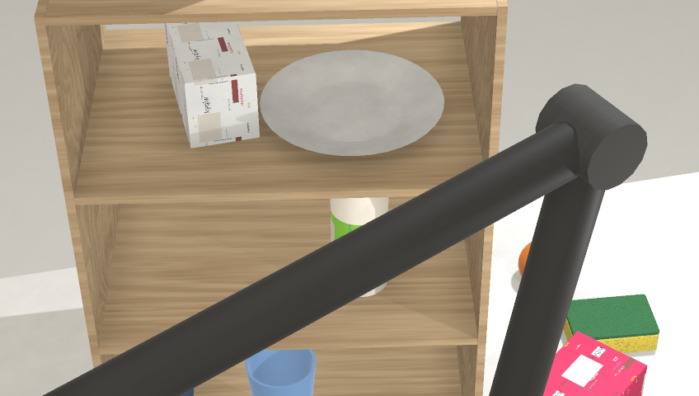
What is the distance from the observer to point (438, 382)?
168.7 centimetres

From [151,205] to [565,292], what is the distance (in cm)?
62.9

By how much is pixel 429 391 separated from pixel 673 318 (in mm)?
326

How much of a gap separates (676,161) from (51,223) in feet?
4.539

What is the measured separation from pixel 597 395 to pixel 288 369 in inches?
13.23

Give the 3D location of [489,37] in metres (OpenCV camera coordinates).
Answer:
(0.123, -0.142, 1.299)

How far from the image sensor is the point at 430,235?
3.368 feet

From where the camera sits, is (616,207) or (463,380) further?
(616,207)

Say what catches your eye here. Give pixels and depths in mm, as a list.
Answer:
- sponge (615, 322): 1728 mm
- box (213, 82): 1359 mm

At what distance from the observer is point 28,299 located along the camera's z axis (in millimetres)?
1819

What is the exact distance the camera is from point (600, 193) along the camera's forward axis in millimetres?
1105

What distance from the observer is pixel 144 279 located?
1543 mm

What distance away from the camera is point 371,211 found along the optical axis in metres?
1.449

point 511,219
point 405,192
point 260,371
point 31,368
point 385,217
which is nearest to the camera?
point 385,217

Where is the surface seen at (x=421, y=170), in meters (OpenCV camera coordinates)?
(0.067, -0.026, 1.369)

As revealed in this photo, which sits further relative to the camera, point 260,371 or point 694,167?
point 694,167

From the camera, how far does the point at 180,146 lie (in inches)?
55.21

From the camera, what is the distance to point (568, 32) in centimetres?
371.1
